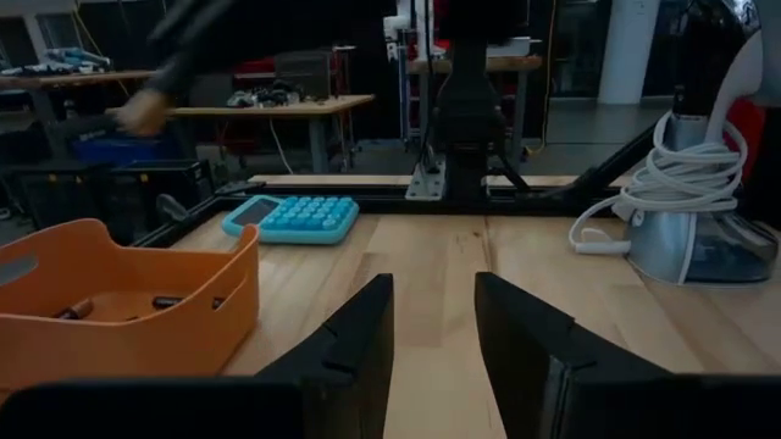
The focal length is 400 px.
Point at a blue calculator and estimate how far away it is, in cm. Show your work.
Location: (293, 218)
Edge pixels: (225, 218), (354, 221)
Size in the image = √((354 - 225)² + (221 - 218)²) = 129 px
Real size ≈ 16.1 cm
Depth = focal length · real size / size in the image = 400 · 16.1 / 129 = 49.9 cm
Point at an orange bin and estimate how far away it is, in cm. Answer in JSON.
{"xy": [134, 304], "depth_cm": 36.4}
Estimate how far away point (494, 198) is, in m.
0.54
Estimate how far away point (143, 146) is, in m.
2.57
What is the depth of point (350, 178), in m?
0.71
